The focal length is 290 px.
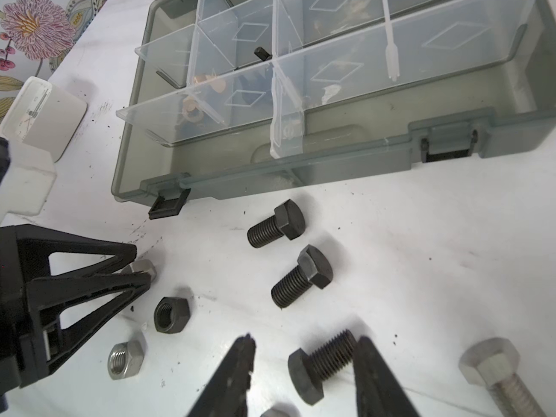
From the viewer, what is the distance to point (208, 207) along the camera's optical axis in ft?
0.837

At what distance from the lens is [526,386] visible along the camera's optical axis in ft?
0.450

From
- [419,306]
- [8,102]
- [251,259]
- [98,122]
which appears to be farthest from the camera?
[8,102]

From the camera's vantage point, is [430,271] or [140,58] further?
[140,58]

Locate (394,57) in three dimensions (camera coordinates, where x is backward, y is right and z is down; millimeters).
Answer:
(-173, 74, -91)

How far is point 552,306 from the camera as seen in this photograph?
0.139 metres

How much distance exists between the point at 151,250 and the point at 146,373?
9.2 centimetres

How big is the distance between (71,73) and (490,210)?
0.543m

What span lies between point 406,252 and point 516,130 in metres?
0.085

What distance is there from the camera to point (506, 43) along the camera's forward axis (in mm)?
157

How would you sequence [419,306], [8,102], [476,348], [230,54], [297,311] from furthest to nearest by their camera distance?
[8,102] > [230,54] > [297,311] > [419,306] > [476,348]

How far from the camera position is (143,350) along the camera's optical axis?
248 mm

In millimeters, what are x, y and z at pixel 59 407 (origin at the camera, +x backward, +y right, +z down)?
(-274, -186, 160)

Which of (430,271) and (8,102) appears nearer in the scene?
(430,271)

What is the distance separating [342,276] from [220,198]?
114 millimetres

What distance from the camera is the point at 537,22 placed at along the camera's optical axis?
13.3 cm

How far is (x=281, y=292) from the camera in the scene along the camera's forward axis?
191 mm

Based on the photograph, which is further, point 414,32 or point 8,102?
point 8,102

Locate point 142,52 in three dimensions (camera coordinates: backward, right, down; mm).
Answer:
(-265, -124, -135)

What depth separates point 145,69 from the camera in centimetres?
27.4

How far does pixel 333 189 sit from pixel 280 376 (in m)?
0.121

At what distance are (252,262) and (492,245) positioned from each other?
6.18 inches

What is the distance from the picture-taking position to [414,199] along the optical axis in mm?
180
